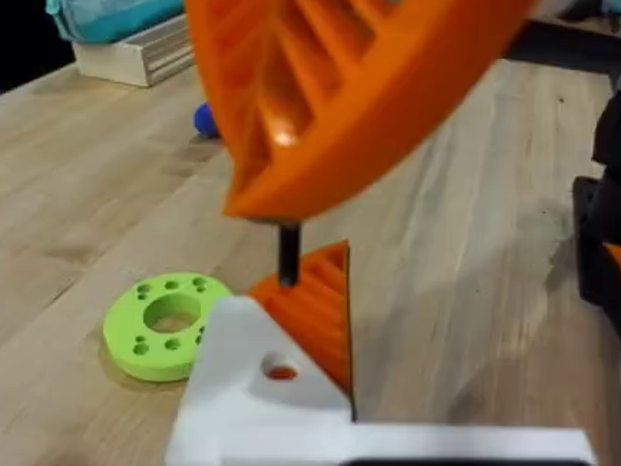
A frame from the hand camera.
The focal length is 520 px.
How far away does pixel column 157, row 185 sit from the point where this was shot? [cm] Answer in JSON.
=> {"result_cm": 53.0}
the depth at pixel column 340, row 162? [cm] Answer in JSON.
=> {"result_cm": 9.2}
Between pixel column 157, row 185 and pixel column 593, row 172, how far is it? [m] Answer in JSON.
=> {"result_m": 0.477}
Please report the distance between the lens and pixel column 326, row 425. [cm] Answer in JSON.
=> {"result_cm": 12.8}
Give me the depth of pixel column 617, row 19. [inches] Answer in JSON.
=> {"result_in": 68.2}
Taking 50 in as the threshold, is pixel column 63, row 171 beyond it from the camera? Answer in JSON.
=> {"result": false}
